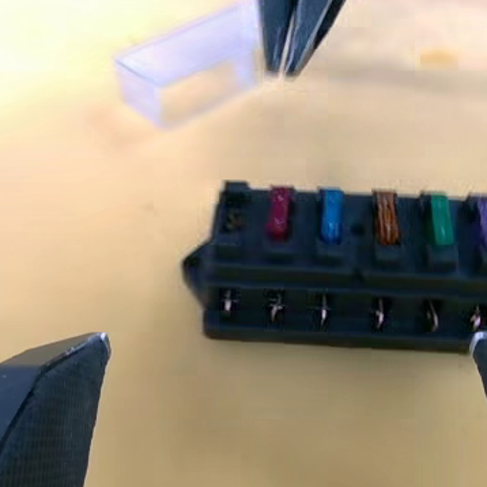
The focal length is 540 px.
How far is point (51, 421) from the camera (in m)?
0.074
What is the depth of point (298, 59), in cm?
13.0
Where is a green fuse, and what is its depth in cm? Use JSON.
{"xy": [441, 236], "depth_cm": 15.5}
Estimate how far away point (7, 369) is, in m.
0.074
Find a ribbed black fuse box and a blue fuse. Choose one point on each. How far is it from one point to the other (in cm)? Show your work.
Ribbed black fuse box: at (327, 265), depth ≈ 15.7 cm
Blue fuse: at (332, 197), depth ≈ 16.6 cm
Gap across the image ≈ 2.2 cm
Depth gap = 16.6 - 15.7 = 0.9 cm
Total distance = √(gap across the image² + depth gap²) = √(2.2² + 0.9²) = 2.4 cm
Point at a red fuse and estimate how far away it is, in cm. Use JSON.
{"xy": [282, 195], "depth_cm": 16.9}
